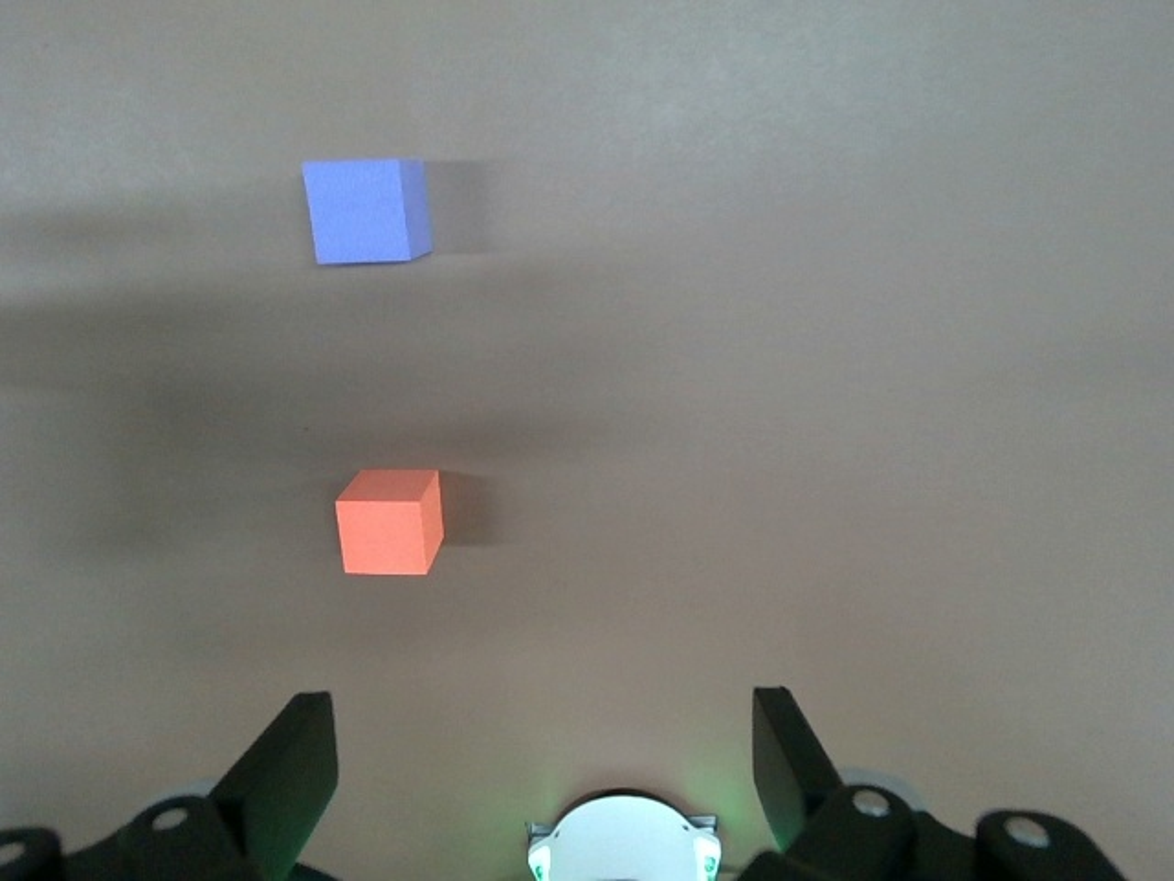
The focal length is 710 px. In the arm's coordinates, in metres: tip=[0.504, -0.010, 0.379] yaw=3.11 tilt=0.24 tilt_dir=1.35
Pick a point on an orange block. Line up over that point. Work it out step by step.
Orange block: pixel (389, 509)
Going straight down, the gripper lands at: (594, 344)
Offset right in the picture ≈ -0.146 m
Offset up in the picture ≈ -0.105 m
Picture right, in the arm's axes = (cos(yaw), sin(yaw)) = (cos(3.11), sin(3.11)) = (-1.000, 0.032)
Picture up, in the arm's axes = (-sin(yaw), cos(yaw)) = (-0.032, -1.000)
Move = offset right × picture right + offset up × picture up = -0.146 × (-1.000, 0.032) + (-0.105) × (-0.032, -1.000) = (0.149, 0.100) m
Goal = tip + move = (0.504, -0.010) + (0.149, 0.100) = (0.653, 0.090) m
Distance to move = √(0.149² + 0.100²) = 0.179 m
Lined up to begin with (within 0.02 m)? 0.179 ≥ 0.02, so no
